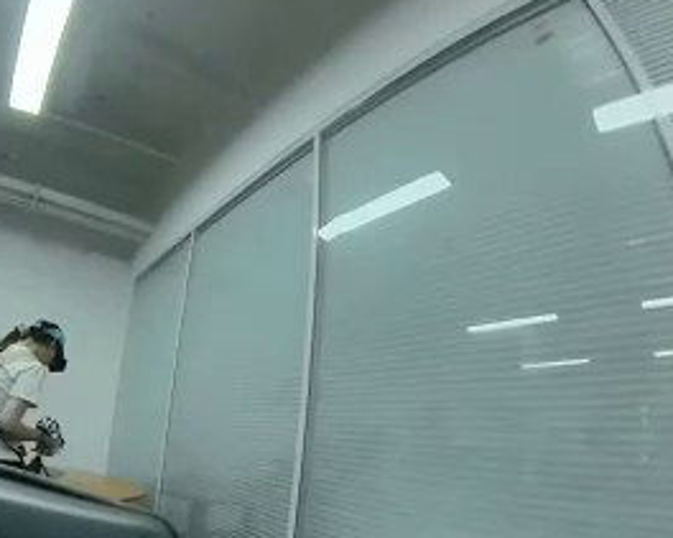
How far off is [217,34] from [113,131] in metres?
1.36

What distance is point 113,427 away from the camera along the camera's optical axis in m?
2.58

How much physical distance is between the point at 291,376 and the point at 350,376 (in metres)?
0.28

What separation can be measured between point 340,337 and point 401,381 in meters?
0.29

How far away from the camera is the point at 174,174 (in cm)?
329.8

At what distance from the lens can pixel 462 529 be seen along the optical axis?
31.36 inches

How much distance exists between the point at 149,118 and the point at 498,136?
303.9cm

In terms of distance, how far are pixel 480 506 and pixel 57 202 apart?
11.007 feet

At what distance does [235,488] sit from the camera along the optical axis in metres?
1.37

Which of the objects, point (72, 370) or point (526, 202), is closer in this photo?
point (526, 202)

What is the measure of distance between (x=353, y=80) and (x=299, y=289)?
3.232ft

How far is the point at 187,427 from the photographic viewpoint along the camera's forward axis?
1793mm

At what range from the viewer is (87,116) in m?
3.00

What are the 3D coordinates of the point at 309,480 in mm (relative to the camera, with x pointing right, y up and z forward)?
(-59, -688, 1148)

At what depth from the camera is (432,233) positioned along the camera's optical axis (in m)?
1.22

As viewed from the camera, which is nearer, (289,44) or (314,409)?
(314,409)

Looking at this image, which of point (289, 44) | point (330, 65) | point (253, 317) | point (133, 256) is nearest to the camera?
point (253, 317)

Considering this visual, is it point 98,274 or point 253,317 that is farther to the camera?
point 98,274

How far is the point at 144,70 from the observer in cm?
278.9

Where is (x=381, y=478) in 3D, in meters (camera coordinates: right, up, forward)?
(0.152, -0.570, 0.998)

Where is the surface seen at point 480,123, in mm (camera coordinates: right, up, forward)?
(445, 448, 1232)

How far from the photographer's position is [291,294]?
62.48 inches

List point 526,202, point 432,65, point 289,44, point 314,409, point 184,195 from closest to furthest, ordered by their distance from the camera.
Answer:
point 526,202, point 314,409, point 432,65, point 289,44, point 184,195
